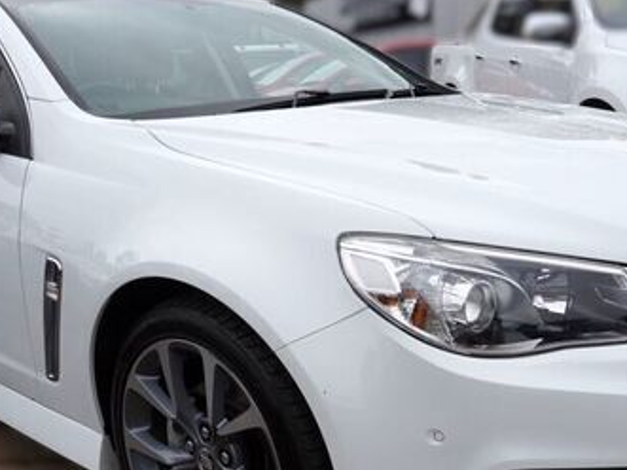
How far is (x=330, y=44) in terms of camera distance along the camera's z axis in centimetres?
338

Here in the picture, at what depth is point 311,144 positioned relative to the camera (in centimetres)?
218

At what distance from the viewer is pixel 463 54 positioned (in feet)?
12.9

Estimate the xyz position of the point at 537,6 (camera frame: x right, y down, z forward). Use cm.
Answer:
(145, -147, 632)

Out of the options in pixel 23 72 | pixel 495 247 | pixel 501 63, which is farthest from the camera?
pixel 501 63

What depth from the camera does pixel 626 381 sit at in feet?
5.67

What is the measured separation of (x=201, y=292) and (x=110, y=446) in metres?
0.61

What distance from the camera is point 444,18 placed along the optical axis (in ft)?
65.7

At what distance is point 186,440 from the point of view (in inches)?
87.3

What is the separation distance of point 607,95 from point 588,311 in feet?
7.86

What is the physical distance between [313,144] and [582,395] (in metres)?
0.83

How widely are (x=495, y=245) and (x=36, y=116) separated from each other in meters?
1.32

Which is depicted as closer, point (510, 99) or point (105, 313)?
point (105, 313)

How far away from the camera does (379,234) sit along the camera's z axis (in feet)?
5.97

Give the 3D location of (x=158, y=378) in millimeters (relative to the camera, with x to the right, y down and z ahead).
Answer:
(-364, 335, 2222)

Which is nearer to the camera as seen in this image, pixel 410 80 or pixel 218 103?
pixel 218 103

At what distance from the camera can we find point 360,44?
3610mm

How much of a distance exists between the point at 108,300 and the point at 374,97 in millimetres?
1118

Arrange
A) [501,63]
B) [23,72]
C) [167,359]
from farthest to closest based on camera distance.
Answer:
[501,63] → [23,72] → [167,359]

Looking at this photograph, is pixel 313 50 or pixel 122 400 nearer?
pixel 122 400

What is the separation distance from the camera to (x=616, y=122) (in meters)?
2.72

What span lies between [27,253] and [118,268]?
15.2 inches

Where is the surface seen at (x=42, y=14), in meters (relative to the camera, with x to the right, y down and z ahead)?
(-0.79, -0.64, 2.85)
